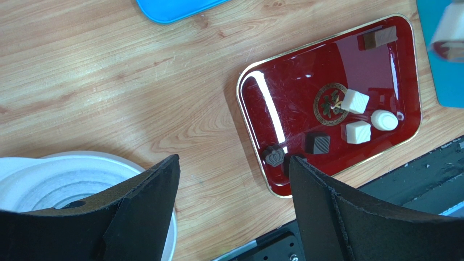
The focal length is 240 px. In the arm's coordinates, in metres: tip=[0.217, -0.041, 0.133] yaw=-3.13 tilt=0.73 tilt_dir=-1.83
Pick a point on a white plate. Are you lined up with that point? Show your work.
White plate: pixel (54, 179)
Where the gripper would land if lowered vertically: (209, 130)
Gap right in the image ≈ -0.156 m
Gap up in the image ≈ -0.043 m
Image right, in the arm's axes = (cos(yaw), sin(yaw)) = (cos(-3.13), sin(-3.13)) = (-1.000, -0.012)
Image up, in the arm's axes = (-sin(yaw), cos(yaw)) = (0.012, -1.000)
Move = gap right × image right + gap up × image up = -0.156 × (-1.000, -0.012) + (-0.043) × (0.012, -1.000) = (0.155, 0.045) m
Target = tip + move = (0.217, -0.041) + (0.155, 0.045) = (0.372, 0.004) m
Length of the move = √(0.155² + 0.045²) = 0.161 m
Lined up (within 0.02 m)? 0.161 ≥ 0.02, so no
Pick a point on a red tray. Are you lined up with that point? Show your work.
Red tray: pixel (283, 87)
Where the gripper would land if lowered vertically: (209, 130)
Gap right in the image ≈ 0.089 m
Gap up in the image ≈ 0.050 m
Image right, in the arm's axes = (cos(yaw), sin(yaw)) = (cos(-3.13), sin(-3.13)) = (-1.000, -0.012)
Image up, in the arm's axes = (-sin(yaw), cos(yaw)) = (0.012, -1.000)
Move = gap right × image right + gap up × image up = 0.089 × (-1.000, -0.012) + 0.050 × (0.012, -1.000) = (-0.088, -0.051) m
Target = tip + move = (0.217, -0.041) + (-0.088, -0.051) = (0.129, -0.092) m
Length of the move = √((-0.088)² + (-0.051)²) = 0.102 m
Lined up (within 0.02 m)? 0.102 ≥ 0.02, so no
